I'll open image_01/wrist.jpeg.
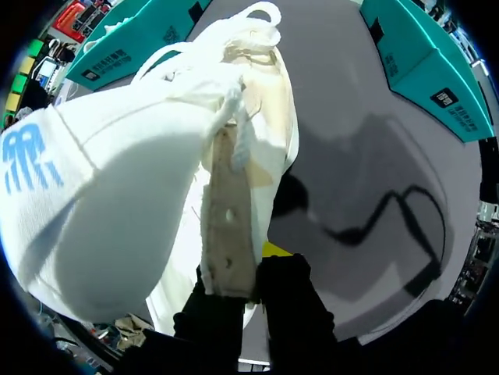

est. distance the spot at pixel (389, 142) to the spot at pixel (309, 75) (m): 0.16
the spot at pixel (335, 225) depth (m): 0.20
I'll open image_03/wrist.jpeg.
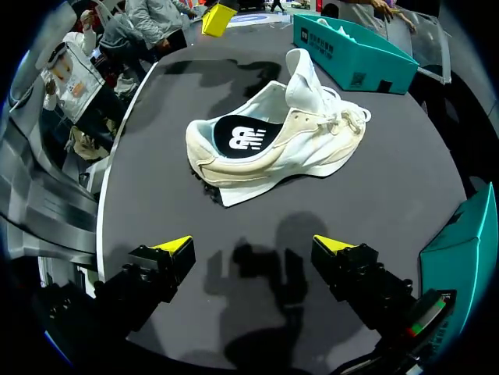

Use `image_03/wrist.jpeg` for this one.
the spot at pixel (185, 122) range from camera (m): 0.33
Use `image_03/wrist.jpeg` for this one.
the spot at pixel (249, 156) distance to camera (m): 0.19
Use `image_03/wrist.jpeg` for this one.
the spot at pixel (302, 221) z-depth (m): 0.21
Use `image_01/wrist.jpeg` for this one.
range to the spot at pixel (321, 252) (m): 0.20
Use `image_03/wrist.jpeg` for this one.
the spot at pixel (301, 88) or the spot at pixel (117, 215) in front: spot at pixel (301, 88)
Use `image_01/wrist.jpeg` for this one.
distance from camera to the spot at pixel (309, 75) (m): 0.20
